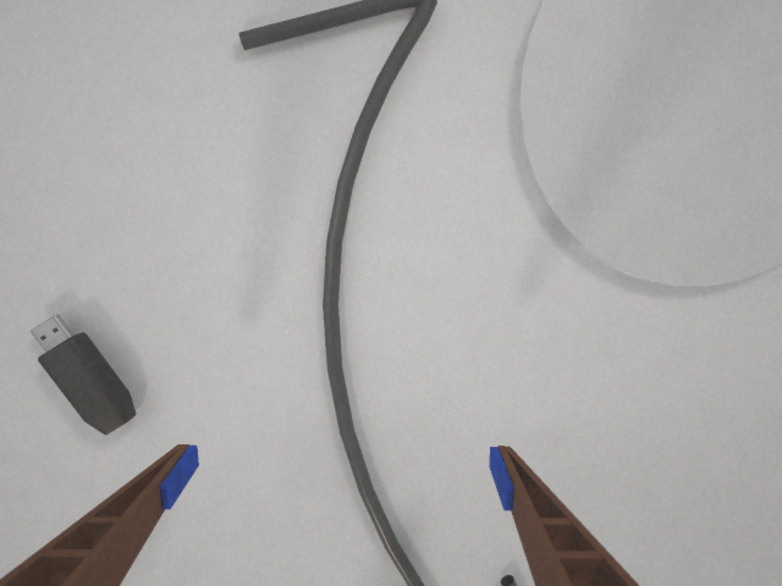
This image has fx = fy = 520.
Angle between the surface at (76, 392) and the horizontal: 1°
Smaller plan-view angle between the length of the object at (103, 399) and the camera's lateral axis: 58°
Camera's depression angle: 82°
